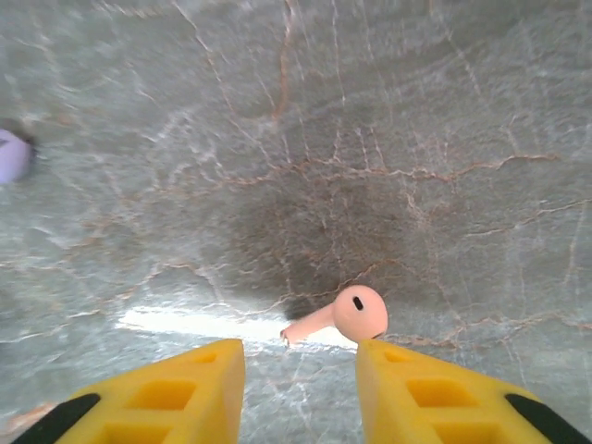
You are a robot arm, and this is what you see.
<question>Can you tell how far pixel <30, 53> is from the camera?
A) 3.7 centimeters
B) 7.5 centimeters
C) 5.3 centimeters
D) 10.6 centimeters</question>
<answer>D)</answer>
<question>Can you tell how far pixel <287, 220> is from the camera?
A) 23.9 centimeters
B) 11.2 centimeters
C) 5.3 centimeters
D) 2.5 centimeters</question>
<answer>B)</answer>
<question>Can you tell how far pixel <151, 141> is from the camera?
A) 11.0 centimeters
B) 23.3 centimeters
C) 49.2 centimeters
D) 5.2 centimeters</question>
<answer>A)</answer>
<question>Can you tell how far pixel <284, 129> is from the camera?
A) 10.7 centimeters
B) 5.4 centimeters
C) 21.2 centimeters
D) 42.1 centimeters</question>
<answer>A)</answer>
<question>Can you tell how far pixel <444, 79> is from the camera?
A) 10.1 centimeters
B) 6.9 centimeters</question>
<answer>A)</answer>
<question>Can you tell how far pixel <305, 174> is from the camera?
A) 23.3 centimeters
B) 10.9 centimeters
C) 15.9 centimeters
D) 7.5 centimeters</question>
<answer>B)</answer>
